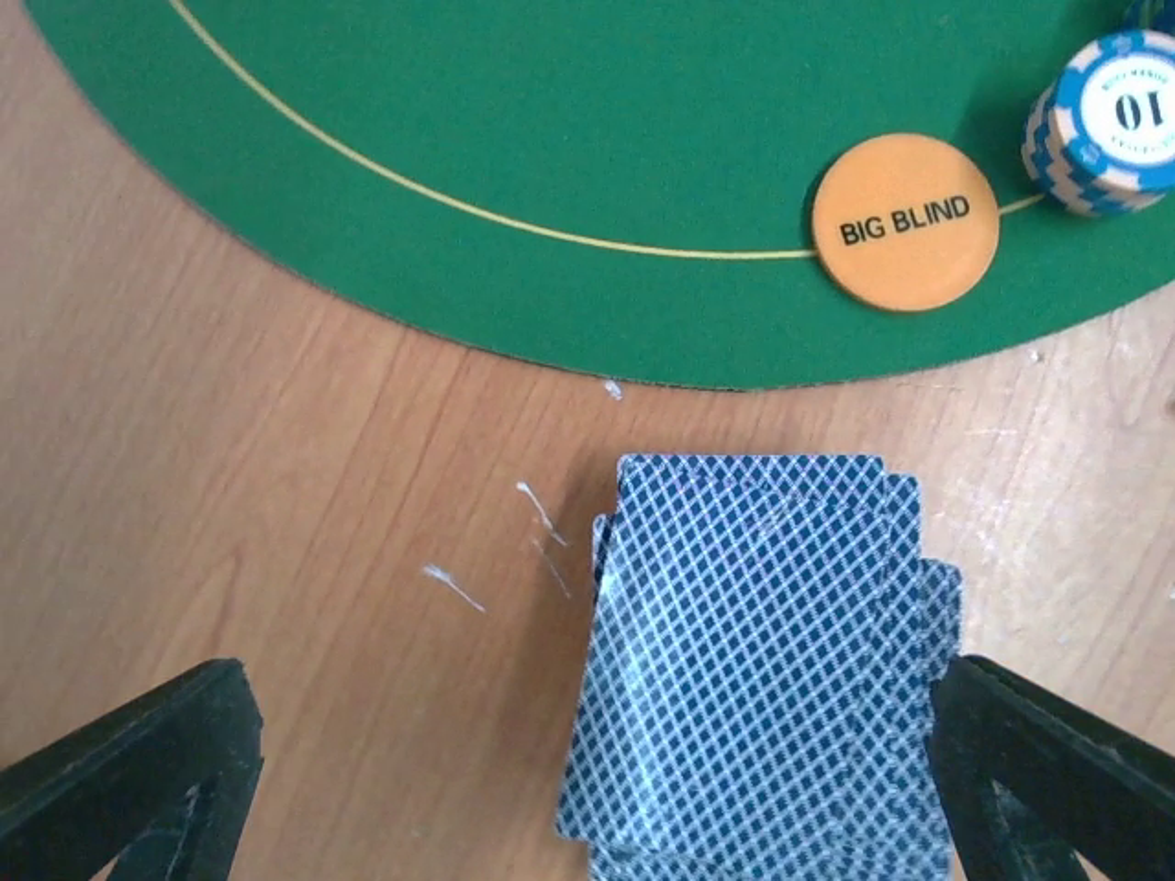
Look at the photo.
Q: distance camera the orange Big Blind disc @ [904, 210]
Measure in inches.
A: 7.4 inches.
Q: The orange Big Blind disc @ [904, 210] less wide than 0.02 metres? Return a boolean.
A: False
